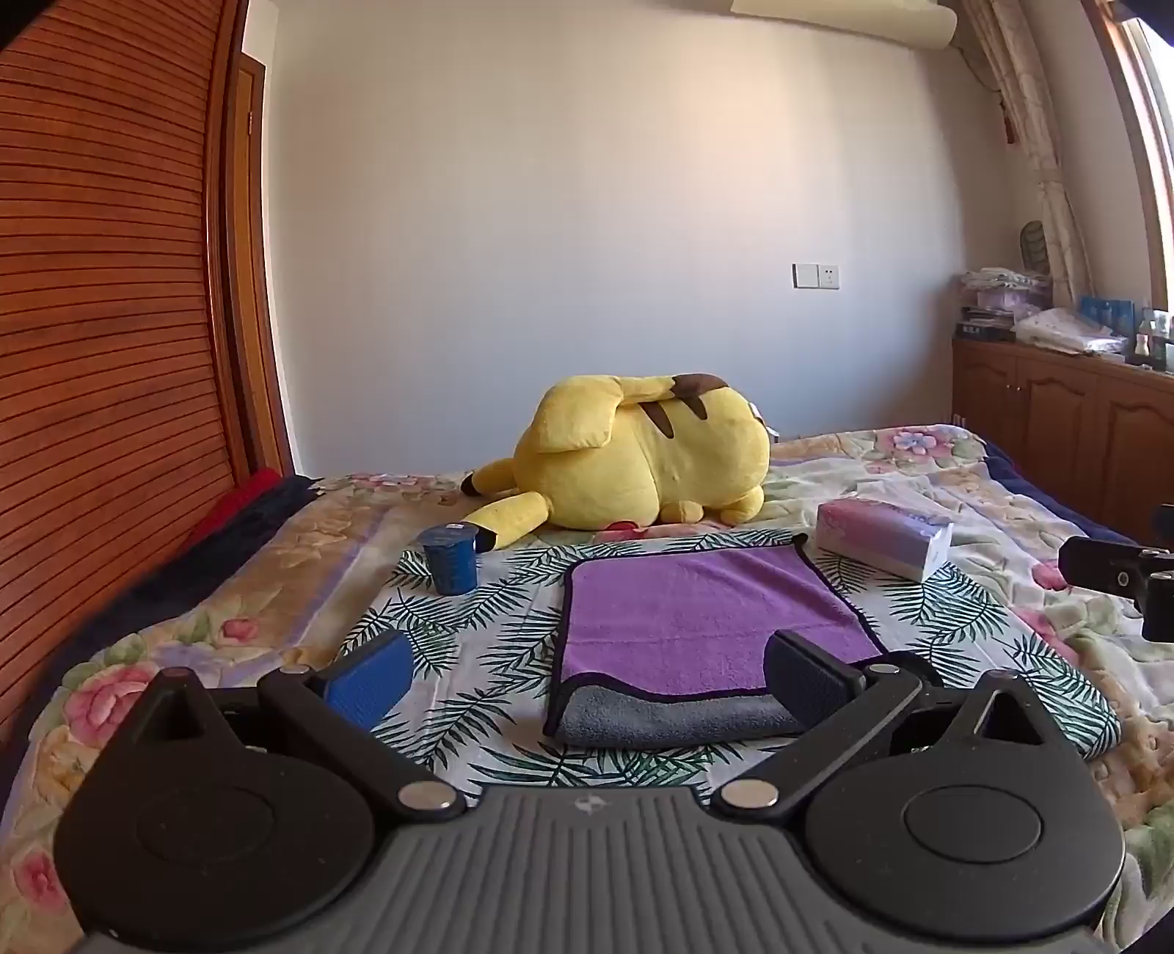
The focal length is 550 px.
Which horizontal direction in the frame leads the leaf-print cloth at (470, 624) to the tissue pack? right
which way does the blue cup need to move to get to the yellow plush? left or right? right
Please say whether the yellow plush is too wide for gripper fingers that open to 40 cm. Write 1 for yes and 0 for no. 0
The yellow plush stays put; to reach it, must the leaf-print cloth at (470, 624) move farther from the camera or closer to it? farther
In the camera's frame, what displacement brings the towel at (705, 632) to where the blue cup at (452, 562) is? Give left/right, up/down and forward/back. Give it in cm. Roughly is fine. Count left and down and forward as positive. [+25, -5, +10]
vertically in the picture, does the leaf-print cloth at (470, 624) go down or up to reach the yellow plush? up
